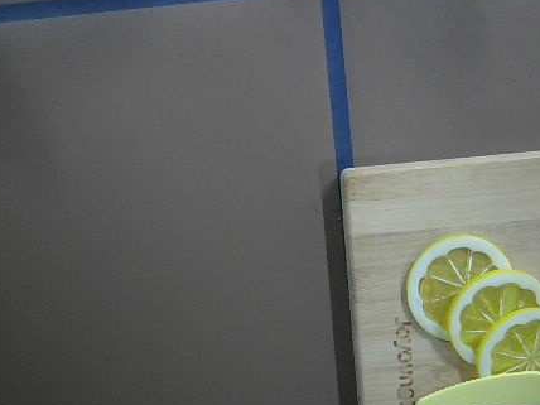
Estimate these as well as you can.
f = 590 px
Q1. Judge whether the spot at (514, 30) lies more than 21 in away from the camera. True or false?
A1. False.

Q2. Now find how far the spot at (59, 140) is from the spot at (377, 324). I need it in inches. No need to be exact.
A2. About 8 in.

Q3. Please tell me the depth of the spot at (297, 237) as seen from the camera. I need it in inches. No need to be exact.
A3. That's 14 in.

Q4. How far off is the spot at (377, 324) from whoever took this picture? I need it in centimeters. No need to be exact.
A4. It's about 33 cm away.

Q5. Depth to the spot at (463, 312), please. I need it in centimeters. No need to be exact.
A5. That's 32 cm.

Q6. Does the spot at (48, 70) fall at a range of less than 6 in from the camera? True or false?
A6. False.

